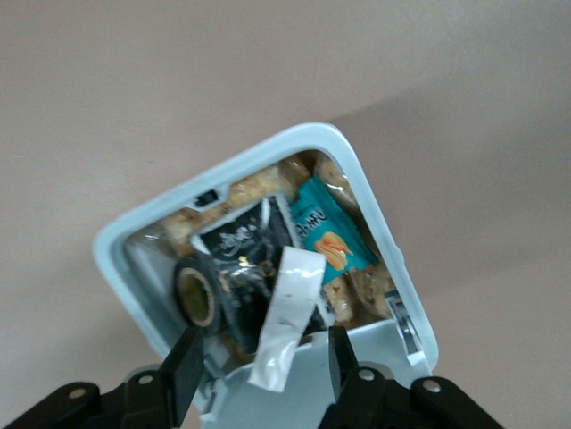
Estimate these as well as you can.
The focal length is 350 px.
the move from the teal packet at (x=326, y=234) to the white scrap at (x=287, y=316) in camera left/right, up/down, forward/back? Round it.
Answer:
Left by 2 cm / down by 4 cm / back by 0 cm.
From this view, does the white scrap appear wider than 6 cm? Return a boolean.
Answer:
False
